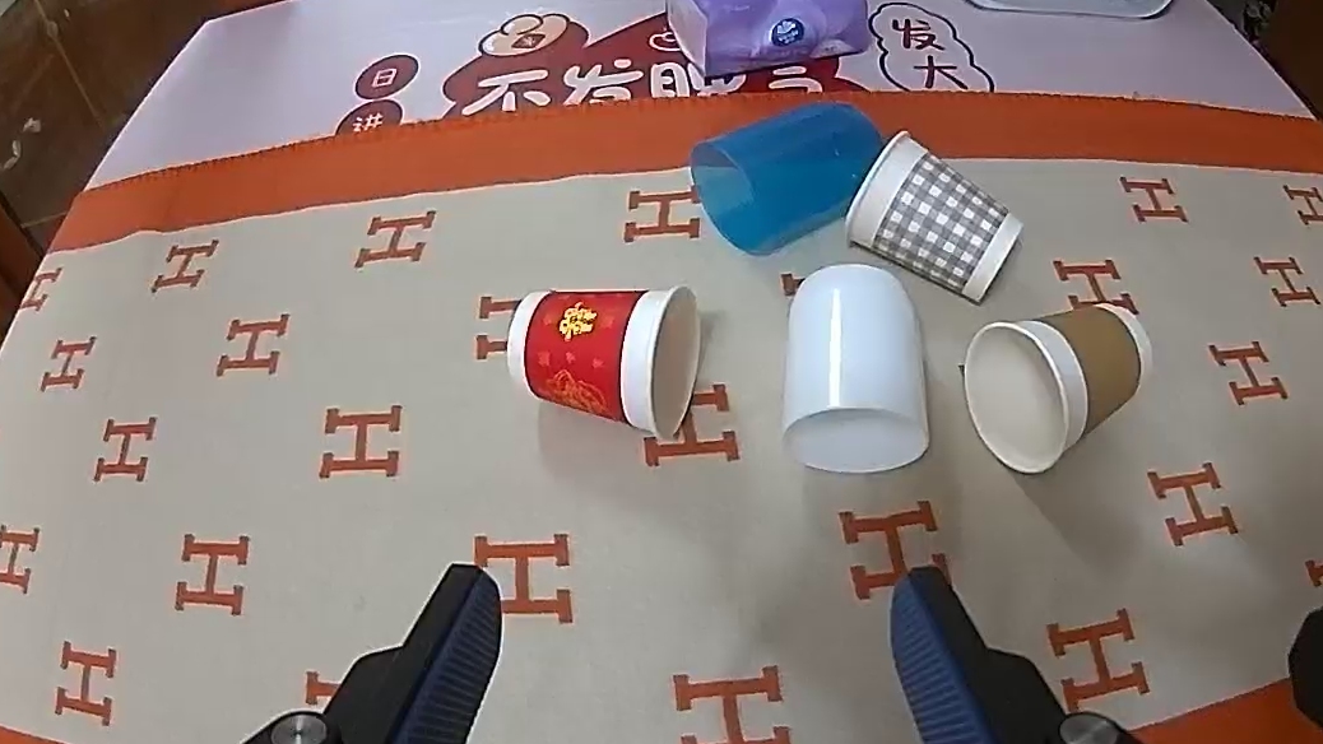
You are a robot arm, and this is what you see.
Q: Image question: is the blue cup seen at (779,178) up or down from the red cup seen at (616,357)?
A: up
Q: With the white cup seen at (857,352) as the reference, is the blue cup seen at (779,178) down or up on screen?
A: up
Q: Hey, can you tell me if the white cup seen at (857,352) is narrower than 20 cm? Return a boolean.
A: true
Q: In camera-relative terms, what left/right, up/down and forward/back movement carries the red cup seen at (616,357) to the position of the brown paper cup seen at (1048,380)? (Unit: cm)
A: 20.1 right, 1.1 down, 1.3 back
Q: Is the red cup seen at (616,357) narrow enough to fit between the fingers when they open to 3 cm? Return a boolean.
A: false
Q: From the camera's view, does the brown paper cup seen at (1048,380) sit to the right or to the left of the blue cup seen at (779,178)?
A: right
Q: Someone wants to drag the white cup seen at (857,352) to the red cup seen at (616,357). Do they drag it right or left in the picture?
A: left
